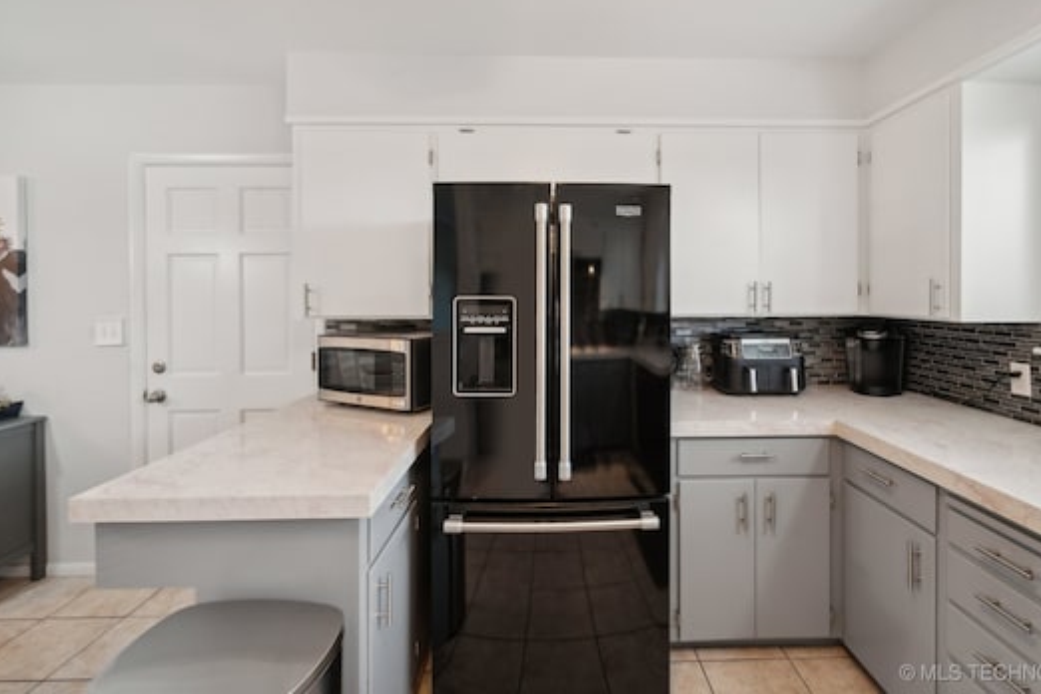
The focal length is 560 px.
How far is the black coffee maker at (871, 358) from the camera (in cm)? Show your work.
Opposite edges: (875, 329), (875, 396)
Real span ≈ 29.8 cm
Span in pixels = 396 - 329 = 67 px
Depth = focal length · real span / span in pixels = 560 · 29.8 / 67 = 249.1 cm
